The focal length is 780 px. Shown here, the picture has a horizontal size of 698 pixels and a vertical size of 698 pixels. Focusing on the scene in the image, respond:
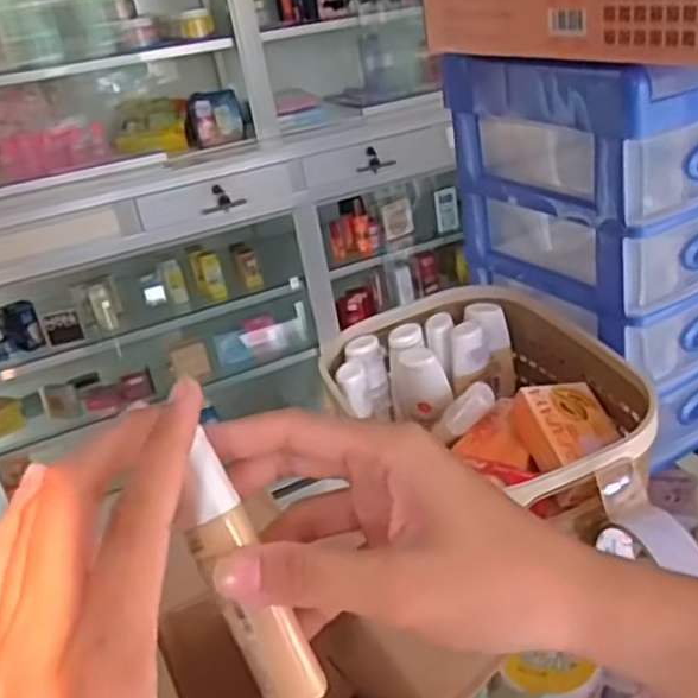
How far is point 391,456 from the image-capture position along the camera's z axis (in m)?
0.254

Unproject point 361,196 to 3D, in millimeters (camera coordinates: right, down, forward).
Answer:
(32, -364, 1858)

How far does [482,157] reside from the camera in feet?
1.766

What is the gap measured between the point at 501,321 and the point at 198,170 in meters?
1.295

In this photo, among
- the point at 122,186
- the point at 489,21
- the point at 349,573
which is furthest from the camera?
the point at 122,186

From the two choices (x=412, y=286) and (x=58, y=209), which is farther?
(x=412, y=286)

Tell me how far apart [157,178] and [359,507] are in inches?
60.12

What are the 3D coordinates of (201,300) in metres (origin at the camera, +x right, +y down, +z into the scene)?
(-0.333, -0.111, 1.832)

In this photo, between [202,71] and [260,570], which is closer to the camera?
[260,570]

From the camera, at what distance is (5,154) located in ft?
5.574

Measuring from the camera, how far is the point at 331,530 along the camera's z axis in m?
0.289

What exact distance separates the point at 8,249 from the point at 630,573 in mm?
1685

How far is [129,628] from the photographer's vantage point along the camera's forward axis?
214 mm

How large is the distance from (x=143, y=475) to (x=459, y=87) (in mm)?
383

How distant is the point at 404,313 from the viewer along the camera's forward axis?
57.3 cm

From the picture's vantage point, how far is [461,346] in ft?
1.735

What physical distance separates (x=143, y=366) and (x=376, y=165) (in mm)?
701

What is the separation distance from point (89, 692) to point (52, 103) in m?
1.880

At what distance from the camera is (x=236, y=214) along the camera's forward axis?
1740 millimetres

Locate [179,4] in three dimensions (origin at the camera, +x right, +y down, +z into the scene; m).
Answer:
(-0.396, -0.815, 1.870)

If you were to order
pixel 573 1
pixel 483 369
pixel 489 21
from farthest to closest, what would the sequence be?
pixel 483 369 > pixel 489 21 > pixel 573 1

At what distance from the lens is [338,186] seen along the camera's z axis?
5.971 feet

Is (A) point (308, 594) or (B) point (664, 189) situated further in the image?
(B) point (664, 189)
